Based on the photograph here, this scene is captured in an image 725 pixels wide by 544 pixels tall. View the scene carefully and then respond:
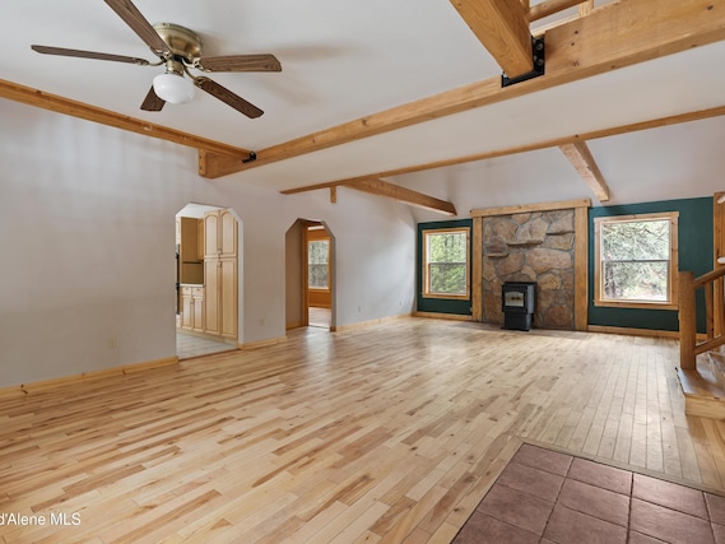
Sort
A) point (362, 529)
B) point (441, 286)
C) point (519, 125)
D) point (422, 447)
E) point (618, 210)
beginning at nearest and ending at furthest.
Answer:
point (362, 529) < point (422, 447) < point (519, 125) < point (618, 210) < point (441, 286)

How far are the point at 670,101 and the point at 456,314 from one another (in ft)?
21.0

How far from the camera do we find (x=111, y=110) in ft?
10.8

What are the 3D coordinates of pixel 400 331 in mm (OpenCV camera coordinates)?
(733, 1160, 7114)

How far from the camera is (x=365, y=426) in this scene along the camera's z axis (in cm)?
278

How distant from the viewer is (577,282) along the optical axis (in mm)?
7207

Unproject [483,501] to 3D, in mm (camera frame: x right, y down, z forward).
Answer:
(622, 1183, 1902)

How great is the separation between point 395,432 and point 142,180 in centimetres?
398

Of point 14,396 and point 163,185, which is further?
point 163,185

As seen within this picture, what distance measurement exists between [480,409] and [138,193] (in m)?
4.35

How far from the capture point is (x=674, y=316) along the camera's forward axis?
6.43 meters

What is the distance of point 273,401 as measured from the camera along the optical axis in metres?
3.28

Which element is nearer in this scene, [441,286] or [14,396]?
[14,396]

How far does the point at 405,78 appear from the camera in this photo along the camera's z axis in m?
2.70

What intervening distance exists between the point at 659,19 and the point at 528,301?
577 centimetres

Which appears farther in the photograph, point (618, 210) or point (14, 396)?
point (618, 210)

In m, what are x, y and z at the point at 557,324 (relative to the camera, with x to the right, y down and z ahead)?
(3.88, 1.04, 7.39)

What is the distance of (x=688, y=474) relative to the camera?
7.11 ft

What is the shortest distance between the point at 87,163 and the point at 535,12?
14.1 feet

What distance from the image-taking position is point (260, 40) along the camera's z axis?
2.26 metres

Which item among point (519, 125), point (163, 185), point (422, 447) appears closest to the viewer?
point (422, 447)

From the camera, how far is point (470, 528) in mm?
1704

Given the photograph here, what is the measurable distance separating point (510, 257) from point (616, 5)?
20.2 ft
